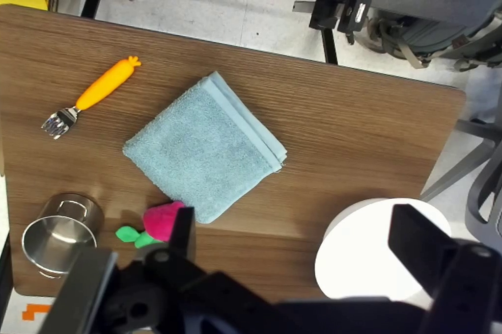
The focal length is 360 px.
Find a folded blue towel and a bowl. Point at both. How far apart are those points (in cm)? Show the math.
Folded blue towel: at (205, 147), depth ≈ 49.1 cm
Bowl: at (354, 259), depth ≈ 60.0 cm
Offset in the image plane ≈ 29.9 cm
Depth offset = 60.0 - 49.1 = 10.9 cm
Total distance = √(offset in the image plane² + depth offset²) = √(29.9² + 10.9²) = 31.8 cm
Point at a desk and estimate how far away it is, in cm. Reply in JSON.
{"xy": [360, 127], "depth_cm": 52.1}
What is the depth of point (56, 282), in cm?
61.3
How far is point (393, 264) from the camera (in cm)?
60.2
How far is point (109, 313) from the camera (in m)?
0.103
